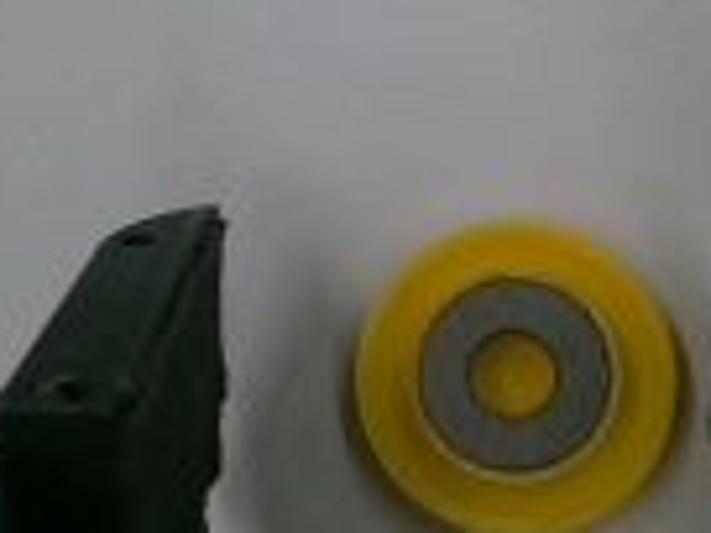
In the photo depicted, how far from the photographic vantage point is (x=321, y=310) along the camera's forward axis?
0.118m

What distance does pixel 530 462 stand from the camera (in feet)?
0.349

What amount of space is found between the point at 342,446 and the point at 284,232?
0.90 inches

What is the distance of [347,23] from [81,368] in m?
0.065

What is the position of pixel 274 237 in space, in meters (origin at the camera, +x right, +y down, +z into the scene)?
(-0.008, -0.003, 0.120)

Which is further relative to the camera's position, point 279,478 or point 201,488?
point 279,478

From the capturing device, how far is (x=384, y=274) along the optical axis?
0.386ft

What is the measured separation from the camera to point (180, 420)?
7.9 centimetres

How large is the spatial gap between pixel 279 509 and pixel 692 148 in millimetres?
56

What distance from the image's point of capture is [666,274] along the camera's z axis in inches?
4.52

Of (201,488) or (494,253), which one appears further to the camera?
(494,253)

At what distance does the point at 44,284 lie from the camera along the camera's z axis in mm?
121

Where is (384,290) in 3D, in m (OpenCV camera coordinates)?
(0.003, 0.002, 0.111)

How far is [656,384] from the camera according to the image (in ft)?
0.351

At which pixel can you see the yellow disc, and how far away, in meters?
[520, 378], 0.109 meters

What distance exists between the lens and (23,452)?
0.216 ft
